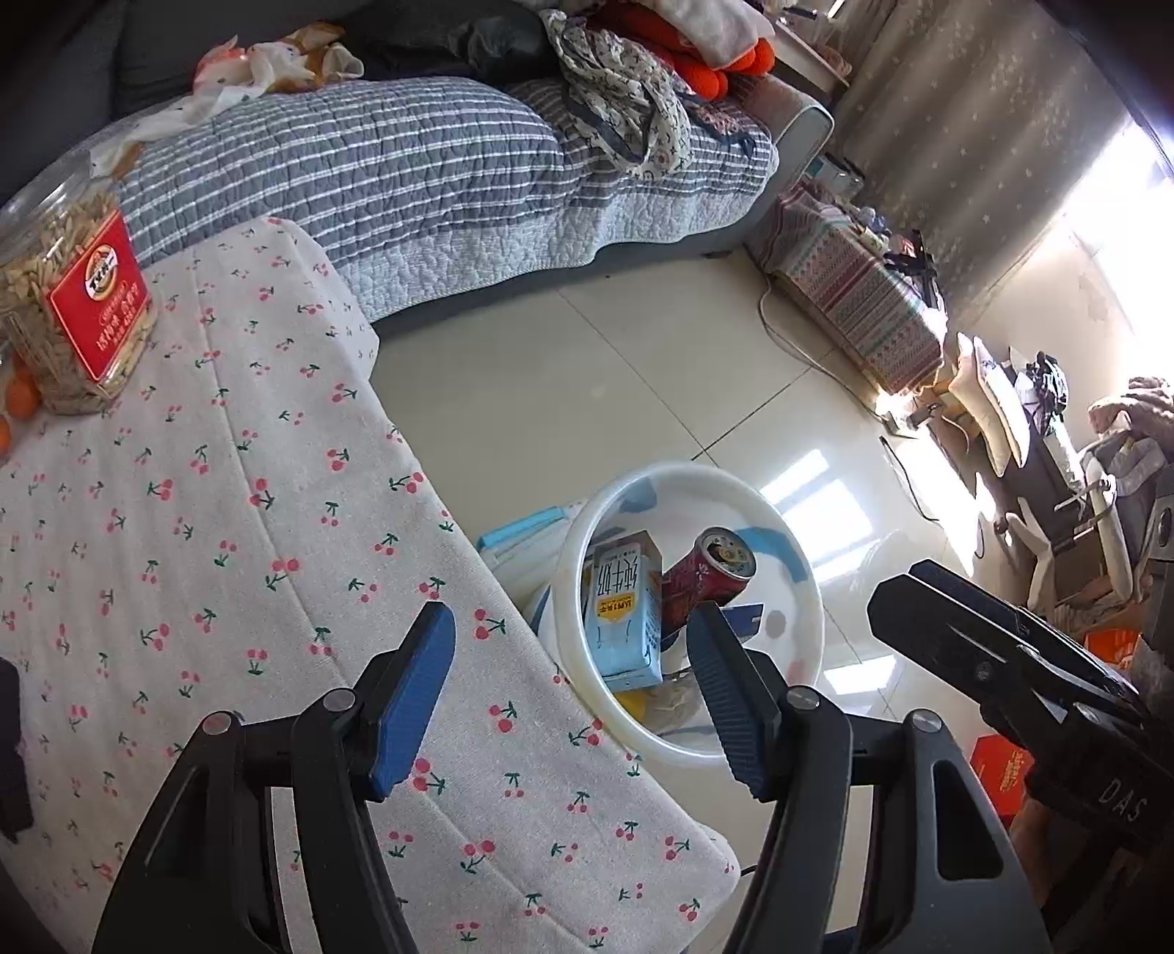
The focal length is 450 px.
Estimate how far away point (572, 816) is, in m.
0.164
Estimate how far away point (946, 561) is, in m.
0.875
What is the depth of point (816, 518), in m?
0.755
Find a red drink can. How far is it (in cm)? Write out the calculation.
Position in the image: (719, 564)
Edges: (677, 563), (723, 605)
Apparent size = √((723 − 677)² + (605 − 563)²) = 62 px
Physical size ≈ 4.3 cm
Distance from the camera = focal length × physical size ÷ apparent size = 450 × 4.3 ÷ 62 = 31.2 cm
